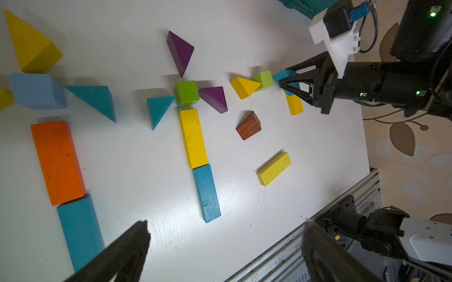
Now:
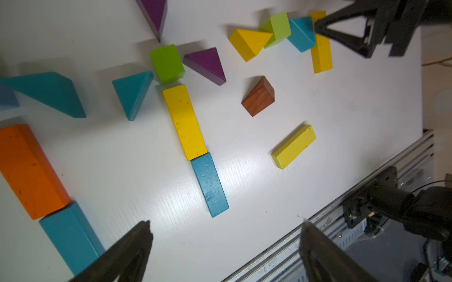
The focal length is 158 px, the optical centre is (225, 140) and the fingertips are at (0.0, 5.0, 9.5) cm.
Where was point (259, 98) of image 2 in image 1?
[249, 126]
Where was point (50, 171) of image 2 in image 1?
[76, 163]
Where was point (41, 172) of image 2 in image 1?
[72, 163]
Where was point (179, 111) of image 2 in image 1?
[190, 128]
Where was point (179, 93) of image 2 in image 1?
[192, 114]
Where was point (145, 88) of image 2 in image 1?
[169, 107]
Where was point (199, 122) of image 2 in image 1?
[204, 138]
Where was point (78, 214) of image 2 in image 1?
[90, 206]
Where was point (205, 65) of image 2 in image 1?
[214, 97]
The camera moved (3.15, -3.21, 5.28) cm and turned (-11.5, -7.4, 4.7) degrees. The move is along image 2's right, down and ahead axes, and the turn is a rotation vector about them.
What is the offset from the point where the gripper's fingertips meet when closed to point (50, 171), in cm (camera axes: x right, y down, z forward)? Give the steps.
Match in image 1: (76, 163)
Lens distortion: small
Corrected for the turn = (76, 163) rotated by (11.5, 7.4, -4.7) degrees = (113, 140)
Parallax in x = 113 − 50 = 63 px
Pixels from centre = 113 − 225 = -112 px
Depth = (focal length × move right − pixels from centre × move ahead) / parallax = (158 × 3.15 − (-112) × 5.28) / 63 = (497.7 − (-591.36)) / 63 = 1089.06 / 63 = 17.3 cm
Right of the camera ≈ -19.2 cm
Down from the camera ≈ 3.2 cm
From the fingertips = (right, down, depth) − fingertips = (-19.2, 3.2, 17.3) − (0.0, 5.0, 9.5) = (-19.2, -1.8, 7.8) cm
Between the fingers? no
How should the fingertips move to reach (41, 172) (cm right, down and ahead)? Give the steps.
Match in image 1: (72, 163)
Lens distortion: small
Corrected for the turn = (72, 163) rotated by (11.5, 7.4, -4.7) degrees = (110, 141)
Parallax in x = 110 − 41 = 69 px
Pixels from centre = 110 − 225 = -115 px
Depth = (focal length × move right − pixels from centre × move ahead) / parallax = (158 × 3.15 − (-115) × 5.28) / 69 = (497.7 − (-607.2)) / 69 = 1104.9 / 69 = 16.0 cm
Right of the camera = (x − centre x) × depth / focal length = (41 − 225) × 16.0 / 158 = -18.6 cm
Down from the camera = (y − centre y) × depth / focal length = (172 − 140) × 16.0 / 158 = 3.2 cm
From the fingertips = (right, down, depth) − fingertips = (-18.6, 3.2, 16.0) − (0.0, 5.0, 9.5) = (-18.6, -1.8, 6.5) cm
Between the fingers? no
